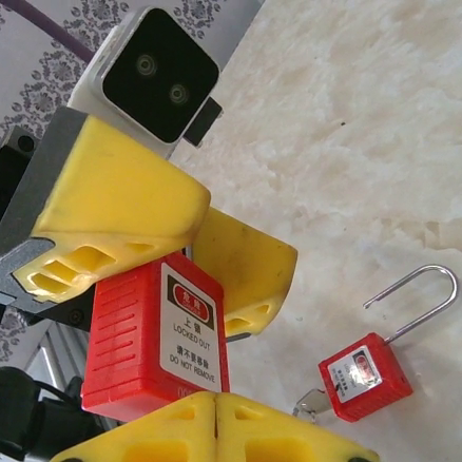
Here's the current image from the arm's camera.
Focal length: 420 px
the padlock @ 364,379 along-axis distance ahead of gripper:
127 millimetres.
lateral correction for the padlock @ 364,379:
Right.
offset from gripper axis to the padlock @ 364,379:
Right by 94 millimetres; down by 105 millimetres.
